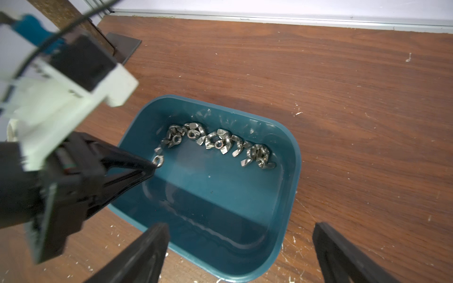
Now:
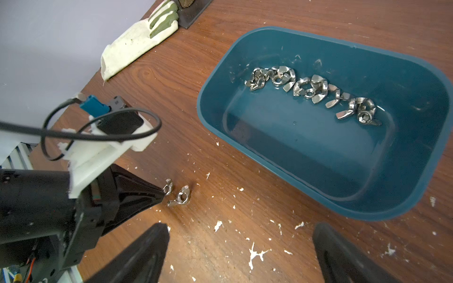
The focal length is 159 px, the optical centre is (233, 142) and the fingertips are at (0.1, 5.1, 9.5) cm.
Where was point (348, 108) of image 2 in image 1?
[248, 156]
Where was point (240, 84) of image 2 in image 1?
[158, 142]
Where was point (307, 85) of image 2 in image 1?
[216, 137]
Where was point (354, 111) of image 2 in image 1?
[253, 158]
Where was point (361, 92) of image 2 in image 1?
[257, 140]
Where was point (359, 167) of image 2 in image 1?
[262, 210]
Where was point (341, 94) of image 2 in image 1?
[243, 143]
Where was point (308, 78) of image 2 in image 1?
[214, 132]
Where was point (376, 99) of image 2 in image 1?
[269, 145]
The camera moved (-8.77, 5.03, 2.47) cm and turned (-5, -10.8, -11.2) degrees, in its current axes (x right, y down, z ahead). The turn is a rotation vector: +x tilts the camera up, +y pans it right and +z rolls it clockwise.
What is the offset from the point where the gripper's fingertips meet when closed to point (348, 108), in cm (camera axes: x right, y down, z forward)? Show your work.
Match in image 1: (248, 156)
Lens distortion: small
Without the rotation = (248, 156) rotated by (5, 10.8, 11.2) degrees = (277, 148)
Disparity in x = 277 - 348 = -71 px
Pixels from centre = 277 - 233 = 44 px
Depth = (focal length * move right - pixels from centre * move ahead) / disparity = (159 * (-8.77) - 44 * 2.47) / (-71) = (-1394.43 - 108.68) / (-71) = -1503.11 / (-71) = 21.2 cm
Right of the camera: about 15.3 cm
Down from the camera: about -4.2 cm
Offset = (right, down, depth) - fingertips = (15.3, -4.2, 21.2) - (0.1, 5.1, 9.5) = (15.2, -9.3, 11.7) cm
Would the fingertips close on that exact spot? no
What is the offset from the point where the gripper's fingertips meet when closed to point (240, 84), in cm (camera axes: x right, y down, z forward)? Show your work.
Match in image 1: (158, 142)
Lens distortion: small
Without the rotation = (158, 142) rotated by (5, 10.8, 11.2) degrees = (194, 118)
Disparity in x = 194 - 240 = -46 px
Pixels from centre = 194 - 233 = -39 px
Depth = (focal length * move right - pixels from centre * move ahead) / disparity = (159 * (-8.77) - (-39) * 2.47) / (-46) = (-1394.43 - (-96.33)) / (-46) = -1298.1 / (-46) = 28.2 cm
Right of the camera: about 1.2 cm
Down from the camera: about -9.6 cm
Offset = (right, down, depth) - fingertips = (1.2, -9.6, 28.2) - (0.1, 5.1, 9.5) = (1.1, -14.7, 18.7) cm
Would the fingertips close on that exact spot? no
